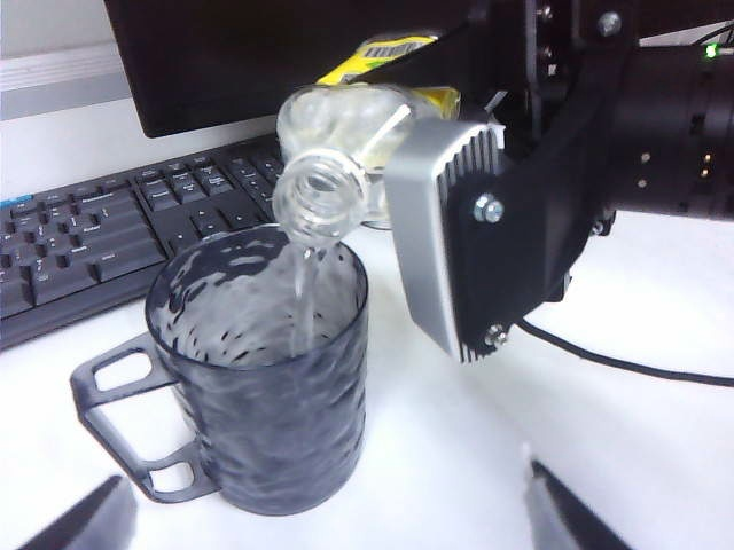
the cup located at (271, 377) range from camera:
16.3cm
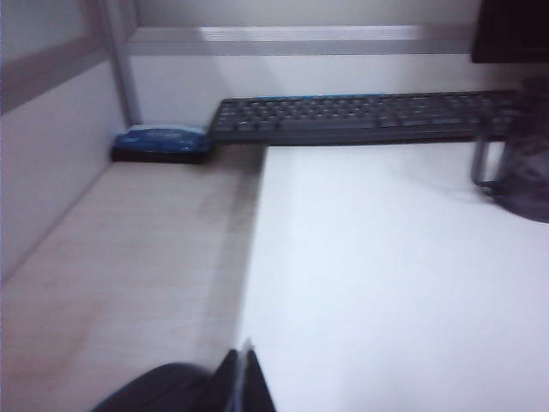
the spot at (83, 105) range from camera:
46.2cm
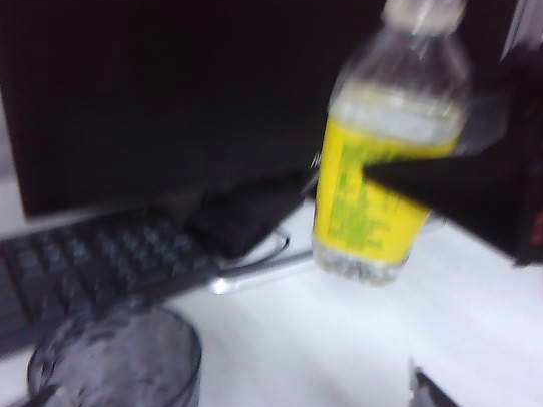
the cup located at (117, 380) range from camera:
26.7cm
